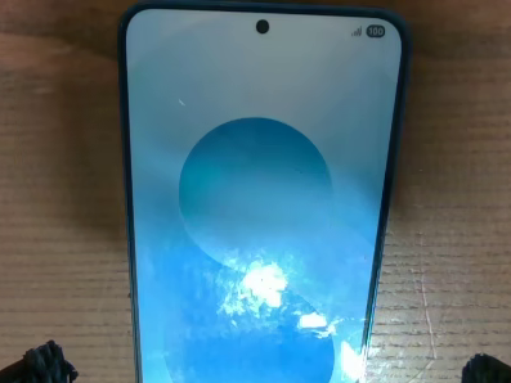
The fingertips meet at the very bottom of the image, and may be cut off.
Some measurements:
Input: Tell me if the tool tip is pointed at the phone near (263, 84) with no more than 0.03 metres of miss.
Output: No
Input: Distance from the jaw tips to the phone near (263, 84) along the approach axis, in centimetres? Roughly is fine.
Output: Around 4 centimetres
